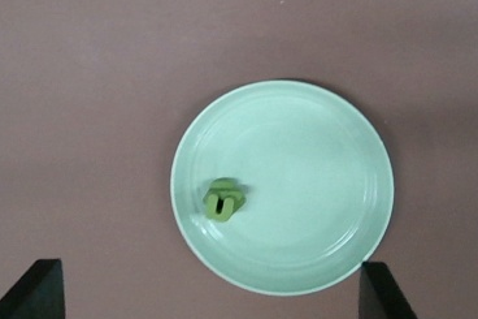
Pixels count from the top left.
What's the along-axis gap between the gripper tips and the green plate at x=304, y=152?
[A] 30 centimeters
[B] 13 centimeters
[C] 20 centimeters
A
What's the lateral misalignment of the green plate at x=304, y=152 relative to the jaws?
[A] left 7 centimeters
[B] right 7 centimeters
B
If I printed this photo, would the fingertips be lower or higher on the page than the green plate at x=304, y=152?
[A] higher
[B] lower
B
